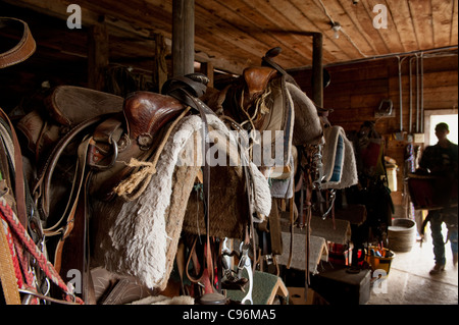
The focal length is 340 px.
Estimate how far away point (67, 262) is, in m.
1.334
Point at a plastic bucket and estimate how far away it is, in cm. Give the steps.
Position in the image: (379, 259)
Endpoints: (366, 252), (390, 265)
Span in pixels = √((390 - 366)² + (265 - 252)²) = 27 px
True span ≈ 30.8 cm
Distance from the camera = focal length · true span / span in pixels = 340 · 30.8 / 27 = 387.9 cm
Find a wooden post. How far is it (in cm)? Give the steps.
Position in the image: (317, 69)
Endpoints: (316, 33), (317, 105)
Span in pixels = √((317 - 316)² + (105 - 33)²) = 72 px
True span ≈ 74.9 cm
Distance from the camera = focal length · true span / span in pixels = 340 · 74.9 / 72 = 353.7 cm
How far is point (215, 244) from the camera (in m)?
1.665
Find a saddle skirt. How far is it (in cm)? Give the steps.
Position in the image: (157, 212)
Endpoints: (108, 269), (228, 132)
Span in pixels = √((228 - 108)² + (269 - 132)²) = 182 px
True span ≈ 65.1 cm
Distance from the camera = focal length · true span / span in pixels = 340 · 65.1 / 182 = 121.6 cm
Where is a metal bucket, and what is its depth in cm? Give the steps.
Position in the image: (402, 234)
Endpoints: (397, 251), (406, 219)
Span in pixels = √((406 - 397)² + (251 - 219)²) = 33 px
True span ≈ 35.0 cm
Distance from the camera = focal length · true span / span in pixels = 340 · 35.0 / 33 = 360.6 cm
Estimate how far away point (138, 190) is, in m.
1.208
